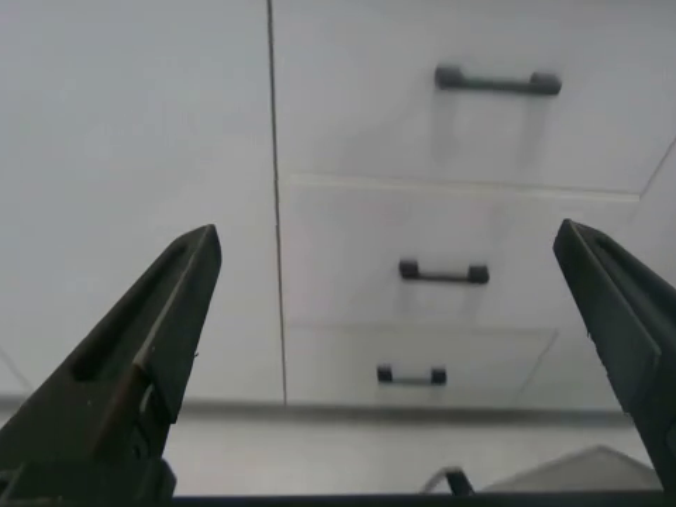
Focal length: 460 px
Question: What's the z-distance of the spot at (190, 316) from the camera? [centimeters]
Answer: About 10.7cm from the camera.

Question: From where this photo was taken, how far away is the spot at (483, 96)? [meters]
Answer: 0.416m.

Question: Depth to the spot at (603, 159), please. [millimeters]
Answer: Around 457mm.

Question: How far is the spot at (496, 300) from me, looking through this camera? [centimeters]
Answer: Maybe 58.7cm.

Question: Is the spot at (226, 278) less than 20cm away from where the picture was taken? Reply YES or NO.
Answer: NO.

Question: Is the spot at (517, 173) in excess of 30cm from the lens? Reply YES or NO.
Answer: YES.

